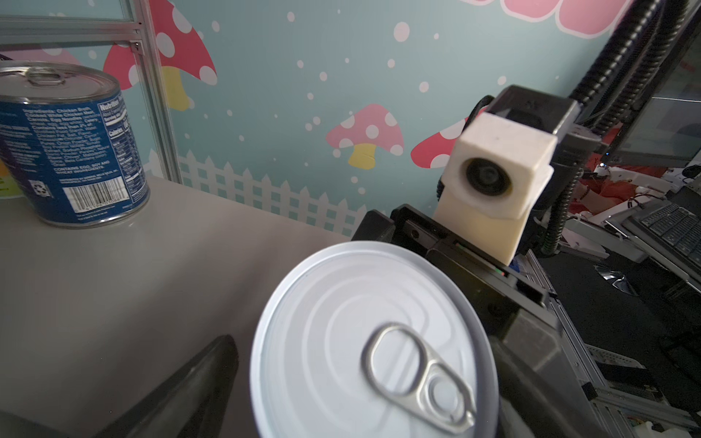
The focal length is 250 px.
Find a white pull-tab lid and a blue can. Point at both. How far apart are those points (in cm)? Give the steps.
White pull-tab lid: at (361, 286), depth ≈ 9.5 cm
Blue can: at (69, 154), depth ≈ 19.3 cm
Offset across the image ≈ 23.8 cm
Depth offset = 19.3 - 9.5 = 9.8 cm
Distance = √(offset across the image² + depth offset²) = √(23.8² + 9.8²) = 25.7 cm
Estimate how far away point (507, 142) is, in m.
0.089
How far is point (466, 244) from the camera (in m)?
0.151
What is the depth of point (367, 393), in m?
0.072
